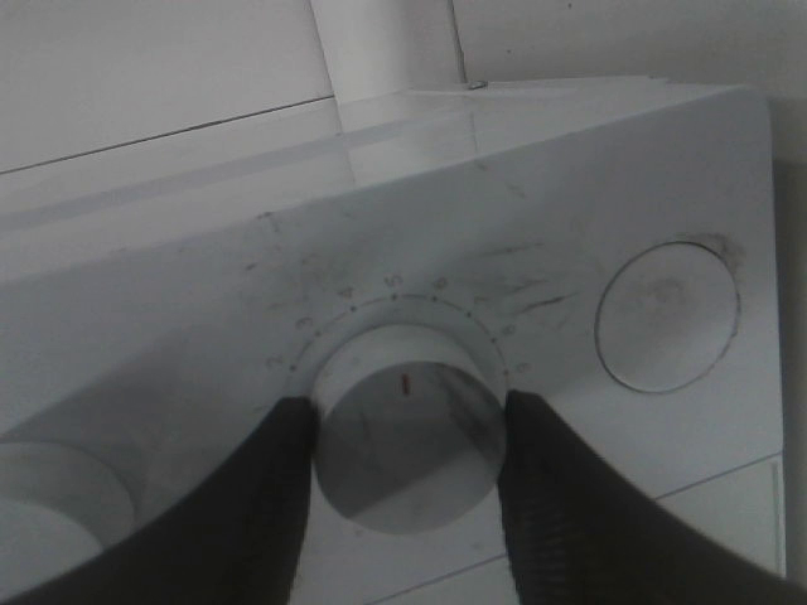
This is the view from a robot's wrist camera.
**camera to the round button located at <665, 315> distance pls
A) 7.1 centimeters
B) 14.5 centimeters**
B

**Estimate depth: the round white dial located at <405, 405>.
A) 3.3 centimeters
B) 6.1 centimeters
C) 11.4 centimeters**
C

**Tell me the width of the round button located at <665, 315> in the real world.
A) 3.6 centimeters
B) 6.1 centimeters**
A

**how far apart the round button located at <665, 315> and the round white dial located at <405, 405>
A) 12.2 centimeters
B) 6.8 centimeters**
B

